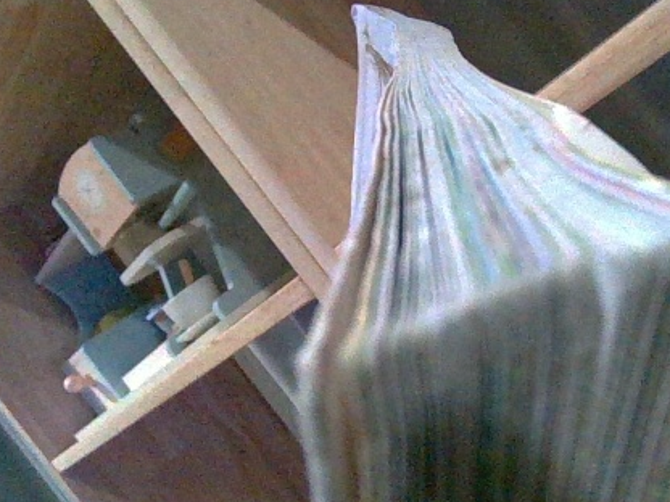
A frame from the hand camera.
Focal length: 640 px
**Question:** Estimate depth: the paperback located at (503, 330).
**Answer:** Depth: 63 millimeters.

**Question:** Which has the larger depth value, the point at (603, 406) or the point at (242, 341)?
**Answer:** the point at (242, 341)

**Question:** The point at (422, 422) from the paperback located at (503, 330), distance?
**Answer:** Looks like 12 millimeters.

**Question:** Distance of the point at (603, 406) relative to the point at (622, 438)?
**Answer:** 4 millimeters or so.

